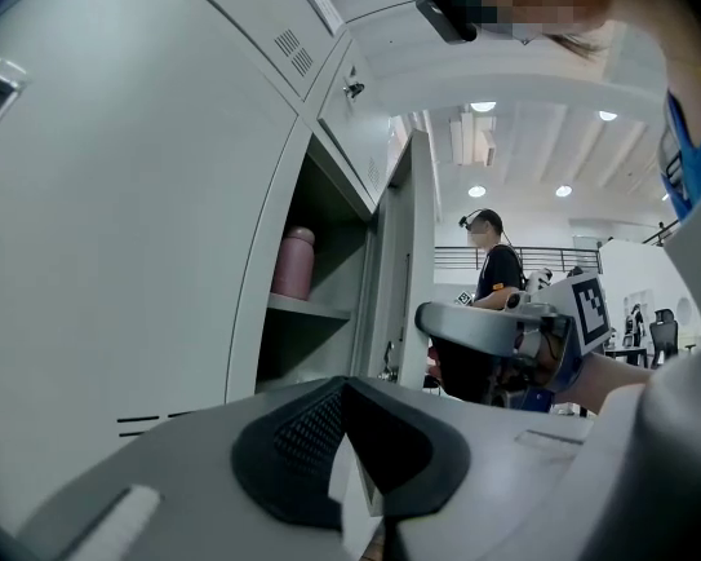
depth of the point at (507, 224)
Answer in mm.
4496 millimetres.

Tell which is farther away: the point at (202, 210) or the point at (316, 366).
The point at (316, 366).

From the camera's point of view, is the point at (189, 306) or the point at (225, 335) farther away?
The point at (225, 335).

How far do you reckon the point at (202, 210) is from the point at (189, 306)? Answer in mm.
70 millimetres.

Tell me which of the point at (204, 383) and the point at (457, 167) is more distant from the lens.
The point at (457, 167).

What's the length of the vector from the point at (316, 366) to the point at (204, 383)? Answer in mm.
357 millimetres.

